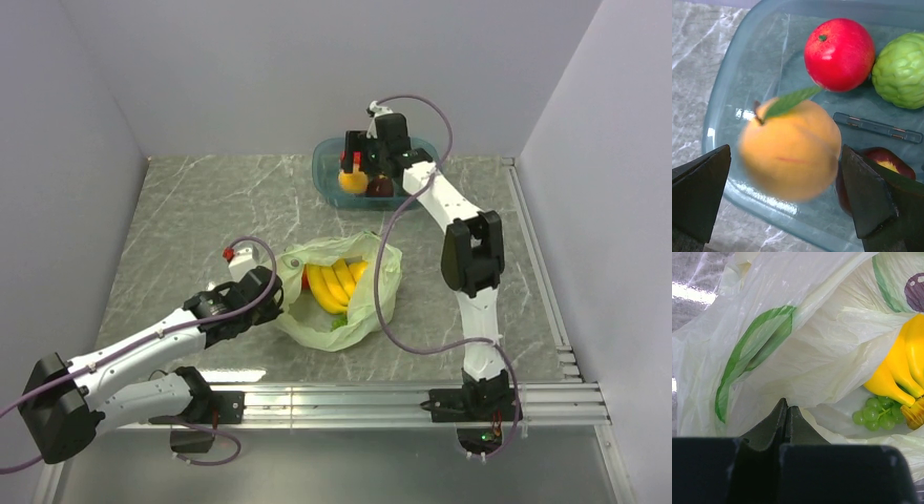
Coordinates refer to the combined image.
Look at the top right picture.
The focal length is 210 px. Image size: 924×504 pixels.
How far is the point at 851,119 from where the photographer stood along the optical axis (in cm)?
26.7

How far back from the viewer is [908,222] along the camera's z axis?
2.52 inches

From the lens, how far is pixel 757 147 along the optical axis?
0.146m

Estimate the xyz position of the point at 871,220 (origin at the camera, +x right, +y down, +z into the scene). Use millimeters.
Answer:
(33, 43, 94)

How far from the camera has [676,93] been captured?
0.350 metres

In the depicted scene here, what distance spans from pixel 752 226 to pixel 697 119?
19.1 cm

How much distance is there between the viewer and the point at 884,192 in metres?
0.080

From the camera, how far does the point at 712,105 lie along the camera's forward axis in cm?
22.6

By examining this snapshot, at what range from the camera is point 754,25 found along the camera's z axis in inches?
9.35

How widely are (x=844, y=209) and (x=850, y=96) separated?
0.463 feet

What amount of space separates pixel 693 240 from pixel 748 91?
0.814 ft

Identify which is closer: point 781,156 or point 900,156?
point 781,156

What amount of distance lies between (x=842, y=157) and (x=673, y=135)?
12.44 inches

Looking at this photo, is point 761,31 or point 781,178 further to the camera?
point 761,31

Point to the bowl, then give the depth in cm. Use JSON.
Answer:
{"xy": [751, 68], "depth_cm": 31.6}

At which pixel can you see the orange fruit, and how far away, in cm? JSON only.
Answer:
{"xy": [794, 163], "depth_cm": 14.4}

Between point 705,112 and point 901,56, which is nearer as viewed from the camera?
point 901,56

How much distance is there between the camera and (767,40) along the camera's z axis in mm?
314

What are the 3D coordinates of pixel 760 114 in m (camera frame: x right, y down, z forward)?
(-0.028, -0.008, 0.151)
